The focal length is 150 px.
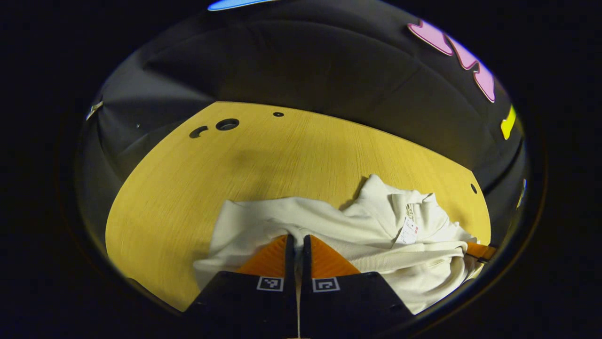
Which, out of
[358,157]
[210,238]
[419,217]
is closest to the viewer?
[210,238]

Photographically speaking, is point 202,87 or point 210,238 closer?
point 210,238

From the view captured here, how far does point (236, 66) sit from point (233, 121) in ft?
0.534

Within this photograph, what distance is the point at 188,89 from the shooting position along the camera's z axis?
0.300 m

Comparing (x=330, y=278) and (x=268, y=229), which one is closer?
(x=330, y=278)

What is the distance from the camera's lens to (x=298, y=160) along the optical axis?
253 millimetres

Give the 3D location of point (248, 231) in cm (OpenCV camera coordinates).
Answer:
(-5.6, 7.1, 14.5)

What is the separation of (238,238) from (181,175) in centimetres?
16.3

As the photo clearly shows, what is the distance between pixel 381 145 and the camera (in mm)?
323

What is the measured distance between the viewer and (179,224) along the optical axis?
0.469ft

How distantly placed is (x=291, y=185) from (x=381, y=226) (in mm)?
143

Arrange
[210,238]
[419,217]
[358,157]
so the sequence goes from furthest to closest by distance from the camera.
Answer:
[358,157] > [419,217] > [210,238]

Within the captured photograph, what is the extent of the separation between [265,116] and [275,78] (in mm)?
110

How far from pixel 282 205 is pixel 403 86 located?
355 mm

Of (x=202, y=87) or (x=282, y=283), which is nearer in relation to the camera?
(x=282, y=283)

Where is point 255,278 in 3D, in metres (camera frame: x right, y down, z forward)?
(-0.025, 0.067, 0.063)

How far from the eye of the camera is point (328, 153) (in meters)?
0.275

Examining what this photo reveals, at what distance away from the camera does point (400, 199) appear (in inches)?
7.73

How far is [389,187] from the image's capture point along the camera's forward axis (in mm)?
225

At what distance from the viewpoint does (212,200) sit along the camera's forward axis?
0.180m

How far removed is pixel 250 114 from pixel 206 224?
309 millimetres

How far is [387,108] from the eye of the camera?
0.944 ft

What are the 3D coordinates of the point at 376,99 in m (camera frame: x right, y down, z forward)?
(0.176, -0.196, 0.274)
